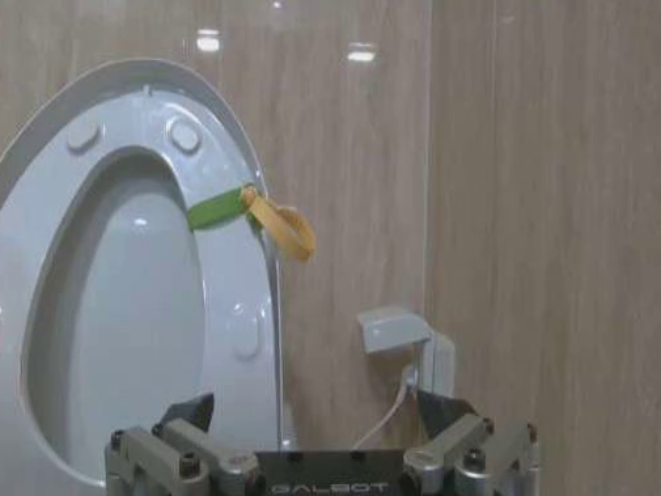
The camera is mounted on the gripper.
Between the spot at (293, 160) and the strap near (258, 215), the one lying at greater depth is the spot at (293, 160).
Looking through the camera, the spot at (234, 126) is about 56.3 centimetres away.
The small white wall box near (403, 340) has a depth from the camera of 68.4 centimetres.
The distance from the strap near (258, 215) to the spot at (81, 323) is 25.3 centimetres.
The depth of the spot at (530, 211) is 55.0 centimetres.
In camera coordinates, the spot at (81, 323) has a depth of 50.7 centimetres.
